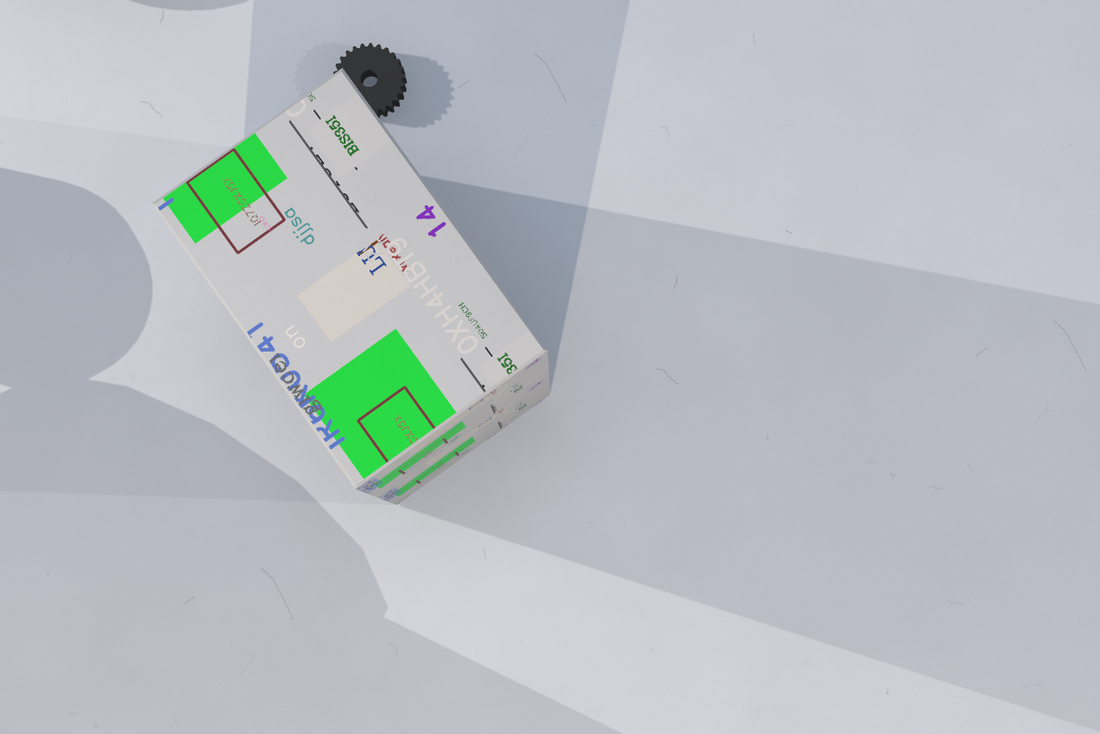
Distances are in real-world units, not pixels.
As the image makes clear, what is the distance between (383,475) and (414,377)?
3.3cm

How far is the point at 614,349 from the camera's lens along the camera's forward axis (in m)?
0.774

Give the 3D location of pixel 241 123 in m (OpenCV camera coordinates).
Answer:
(-0.101, -0.080, 0.781)

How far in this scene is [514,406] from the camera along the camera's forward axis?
2.354ft

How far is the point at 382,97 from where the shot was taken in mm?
771

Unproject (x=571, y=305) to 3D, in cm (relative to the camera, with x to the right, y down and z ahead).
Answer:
(0.7, -2.0, 77.6)

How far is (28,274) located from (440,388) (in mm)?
219

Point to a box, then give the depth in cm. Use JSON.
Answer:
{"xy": [358, 291], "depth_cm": 61.6}

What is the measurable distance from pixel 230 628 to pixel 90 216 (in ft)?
0.465

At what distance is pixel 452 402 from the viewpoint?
0.614m

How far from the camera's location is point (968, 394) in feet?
2.535

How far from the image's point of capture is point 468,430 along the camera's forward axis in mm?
683

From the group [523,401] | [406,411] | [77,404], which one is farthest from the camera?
[77,404]

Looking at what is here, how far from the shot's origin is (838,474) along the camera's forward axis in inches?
30.34

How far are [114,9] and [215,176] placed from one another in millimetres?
188

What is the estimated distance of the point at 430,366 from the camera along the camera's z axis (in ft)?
2.016

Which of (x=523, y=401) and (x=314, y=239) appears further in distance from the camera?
(x=523, y=401)

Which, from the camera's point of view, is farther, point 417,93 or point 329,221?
point 417,93
